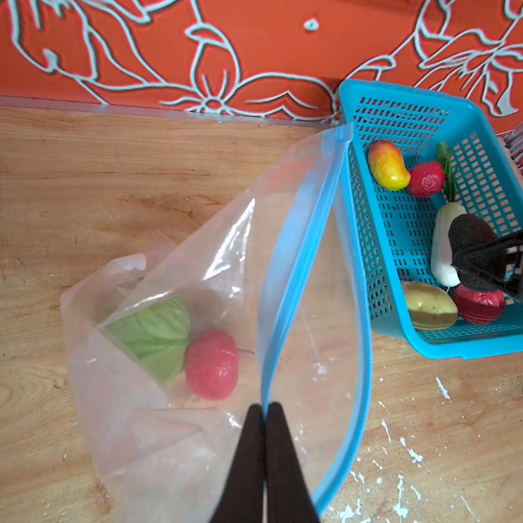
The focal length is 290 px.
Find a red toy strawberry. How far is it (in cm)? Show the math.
Position in the image: (428, 173)
Edges: (421, 163), (428, 196)
Apparent size = √((428 - 421)² + (196 - 163)²) = 34 px
Physical size ≈ 5.1 cm
Distance = focal length · physical size / apparent size = 290 · 5.1 / 34 = 43.5 cm
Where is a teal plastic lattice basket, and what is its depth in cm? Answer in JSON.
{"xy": [408, 117], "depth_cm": 47.2}
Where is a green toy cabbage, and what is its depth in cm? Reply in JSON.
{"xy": [152, 333], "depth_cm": 28.3}
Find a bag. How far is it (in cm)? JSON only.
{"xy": [274, 333], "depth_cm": 9.9}
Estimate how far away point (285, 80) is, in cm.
46.2
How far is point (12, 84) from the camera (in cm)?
39.2
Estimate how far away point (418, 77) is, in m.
0.499
